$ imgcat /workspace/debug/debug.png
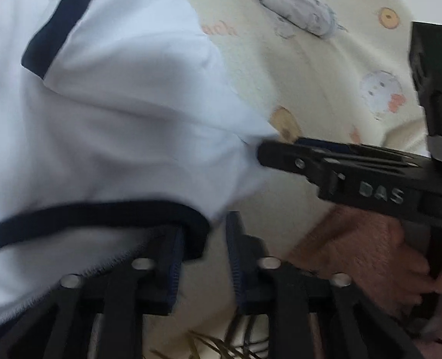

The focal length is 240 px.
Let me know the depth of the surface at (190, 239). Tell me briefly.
Roughly 11.7 cm.
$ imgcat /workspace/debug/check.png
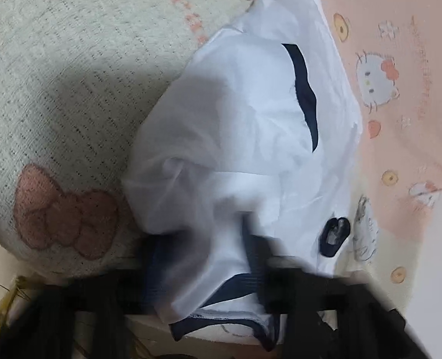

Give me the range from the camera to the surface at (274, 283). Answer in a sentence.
It's 7.8 cm away.
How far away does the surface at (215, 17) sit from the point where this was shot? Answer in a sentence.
That's 15.0 cm.
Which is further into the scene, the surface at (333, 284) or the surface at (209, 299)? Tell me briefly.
Probably the surface at (209, 299).
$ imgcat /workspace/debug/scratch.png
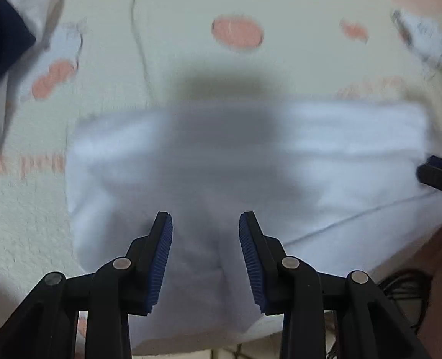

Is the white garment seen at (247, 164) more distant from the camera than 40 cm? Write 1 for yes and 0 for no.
0
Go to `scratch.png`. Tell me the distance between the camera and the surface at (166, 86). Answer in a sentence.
It's about 17.4 cm away.
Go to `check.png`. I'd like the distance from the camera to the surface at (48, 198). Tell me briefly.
Depth: 8.5 cm.
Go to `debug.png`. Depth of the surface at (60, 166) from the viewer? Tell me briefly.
About 10.6 cm from the camera.
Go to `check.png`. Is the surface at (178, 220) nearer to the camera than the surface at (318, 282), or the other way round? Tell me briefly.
Going with the surface at (318, 282).
